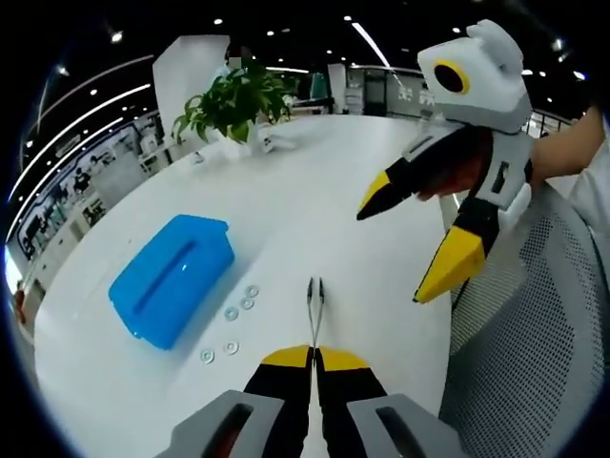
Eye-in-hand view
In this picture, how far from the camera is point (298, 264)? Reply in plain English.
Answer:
I'd estimate 23.9 cm.
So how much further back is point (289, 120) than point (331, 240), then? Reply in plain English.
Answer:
It's 96.2 cm farther away.
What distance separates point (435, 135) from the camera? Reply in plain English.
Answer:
Estimated at 12.5 cm.
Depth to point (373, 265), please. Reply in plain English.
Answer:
23.0 cm.
